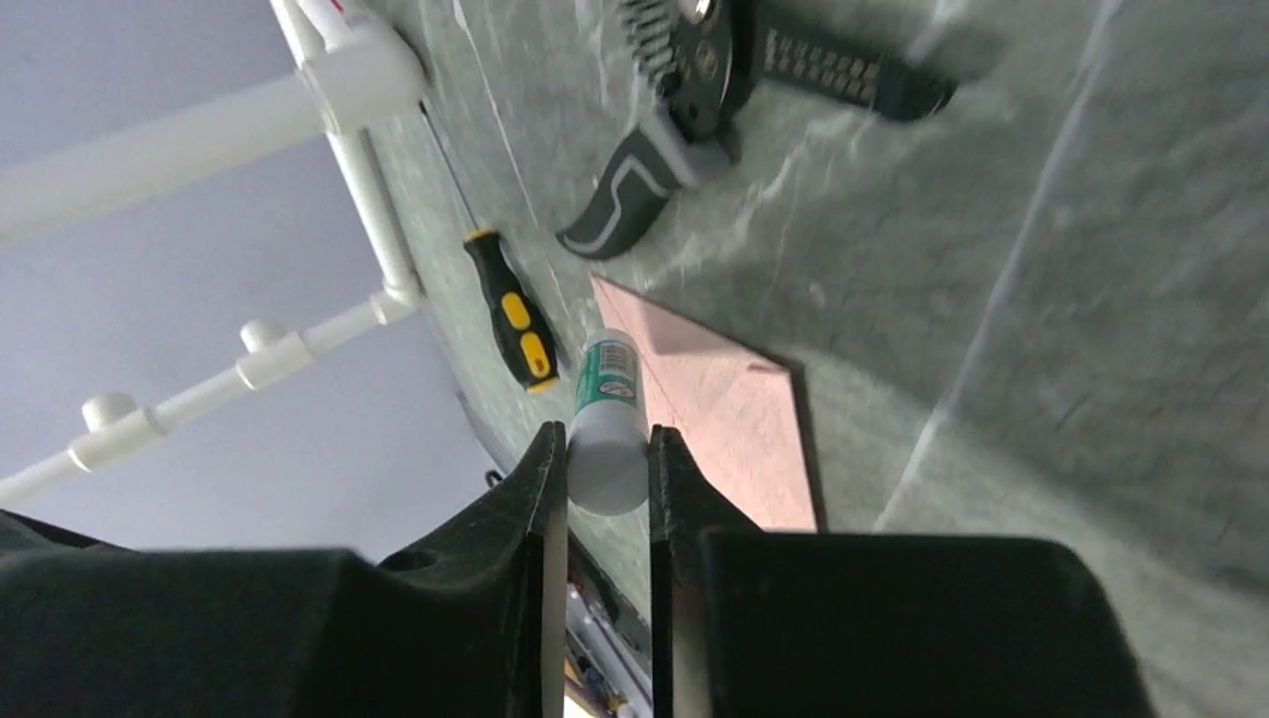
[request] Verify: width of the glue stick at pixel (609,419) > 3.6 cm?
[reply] no
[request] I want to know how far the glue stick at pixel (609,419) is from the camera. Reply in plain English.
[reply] In camera coordinates, the glue stick at pixel (609,419) has a depth of 6.0 in.
